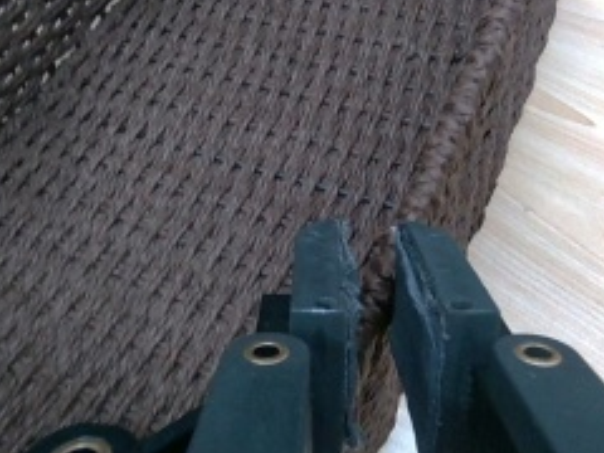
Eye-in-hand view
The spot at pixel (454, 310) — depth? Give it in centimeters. 7.4cm
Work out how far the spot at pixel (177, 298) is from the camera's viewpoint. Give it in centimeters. 23.0cm
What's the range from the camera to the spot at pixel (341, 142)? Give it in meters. 0.254m
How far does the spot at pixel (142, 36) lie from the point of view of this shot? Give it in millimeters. 313mm
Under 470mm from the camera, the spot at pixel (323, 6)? yes
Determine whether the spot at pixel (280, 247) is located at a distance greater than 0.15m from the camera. yes
